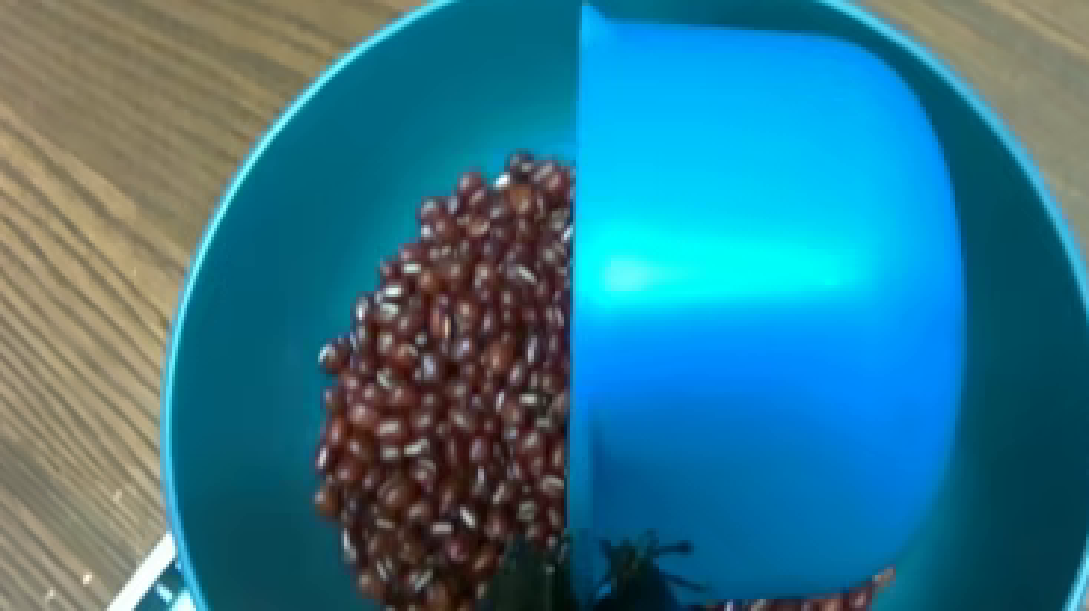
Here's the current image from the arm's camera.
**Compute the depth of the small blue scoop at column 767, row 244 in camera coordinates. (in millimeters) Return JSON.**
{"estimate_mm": 106}

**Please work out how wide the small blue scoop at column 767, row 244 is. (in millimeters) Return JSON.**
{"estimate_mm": 46}

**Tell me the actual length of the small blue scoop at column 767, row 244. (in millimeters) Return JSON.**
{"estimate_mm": 73}

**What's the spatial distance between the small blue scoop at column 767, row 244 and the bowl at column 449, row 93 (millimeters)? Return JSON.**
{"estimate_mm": 121}

